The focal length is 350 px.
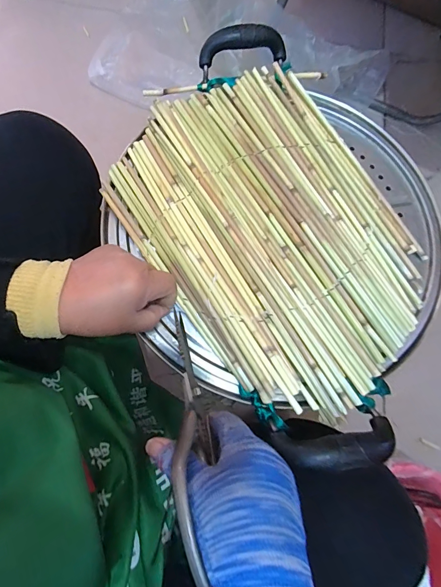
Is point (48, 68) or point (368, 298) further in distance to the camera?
point (48, 68)

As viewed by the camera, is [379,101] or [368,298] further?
[379,101]

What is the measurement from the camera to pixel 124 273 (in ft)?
0.901

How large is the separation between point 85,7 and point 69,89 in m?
0.309

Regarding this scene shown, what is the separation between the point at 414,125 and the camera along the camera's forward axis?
1020 mm

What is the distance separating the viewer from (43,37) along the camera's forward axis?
92.9 centimetres

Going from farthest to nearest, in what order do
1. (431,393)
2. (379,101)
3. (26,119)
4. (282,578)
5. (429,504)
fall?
(379,101) > (431,393) > (429,504) > (26,119) > (282,578)

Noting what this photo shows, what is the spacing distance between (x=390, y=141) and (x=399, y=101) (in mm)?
761

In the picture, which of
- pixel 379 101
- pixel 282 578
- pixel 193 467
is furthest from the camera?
pixel 379 101

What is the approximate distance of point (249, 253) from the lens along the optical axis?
0.353 metres

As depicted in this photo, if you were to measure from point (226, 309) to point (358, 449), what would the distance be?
0.147 metres

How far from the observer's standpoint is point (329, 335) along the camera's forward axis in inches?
14.28

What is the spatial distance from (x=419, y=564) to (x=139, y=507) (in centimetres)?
23.1

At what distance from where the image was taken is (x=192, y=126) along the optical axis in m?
0.383

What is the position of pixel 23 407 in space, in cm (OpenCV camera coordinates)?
(-13.4, 7.5, 22.3)

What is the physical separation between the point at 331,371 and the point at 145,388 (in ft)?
0.893

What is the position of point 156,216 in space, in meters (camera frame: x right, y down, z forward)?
(-0.070, -0.084, 0.351)

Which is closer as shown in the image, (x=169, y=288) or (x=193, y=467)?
(x=193, y=467)

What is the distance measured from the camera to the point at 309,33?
857 mm

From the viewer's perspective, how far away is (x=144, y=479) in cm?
33.7

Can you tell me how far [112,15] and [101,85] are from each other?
257 mm

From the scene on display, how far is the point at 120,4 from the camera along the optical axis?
3.063 feet

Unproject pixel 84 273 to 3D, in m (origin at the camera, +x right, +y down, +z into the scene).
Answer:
(-0.116, -0.019, 0.273)
